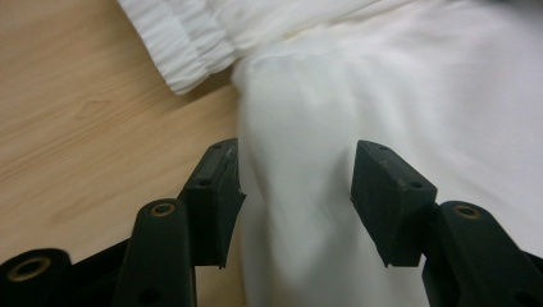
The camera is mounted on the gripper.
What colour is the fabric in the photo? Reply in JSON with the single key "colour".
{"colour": "white"}

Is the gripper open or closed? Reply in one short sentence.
The gripper is open.

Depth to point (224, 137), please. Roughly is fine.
158mm

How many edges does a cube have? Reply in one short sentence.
A cube has twelve edges.

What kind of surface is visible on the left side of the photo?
A light wood-grain surface

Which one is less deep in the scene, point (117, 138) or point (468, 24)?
point (117, 138)

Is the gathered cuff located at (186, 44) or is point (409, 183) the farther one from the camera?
the gathered cuff located at (186, 44)

